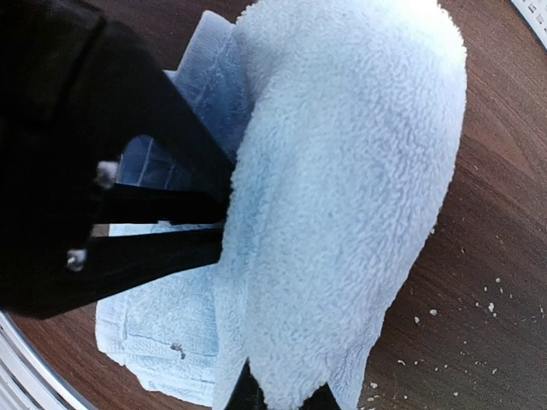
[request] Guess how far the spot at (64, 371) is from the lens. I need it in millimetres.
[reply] approx. 126mm
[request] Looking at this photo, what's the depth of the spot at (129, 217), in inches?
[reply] approx. 3.7in
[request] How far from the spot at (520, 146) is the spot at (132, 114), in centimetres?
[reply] approx. 19.8cm
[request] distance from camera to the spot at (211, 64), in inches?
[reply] approx. 4.2in
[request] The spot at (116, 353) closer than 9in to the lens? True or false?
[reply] true
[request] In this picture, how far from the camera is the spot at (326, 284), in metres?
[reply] approx. 0.058m
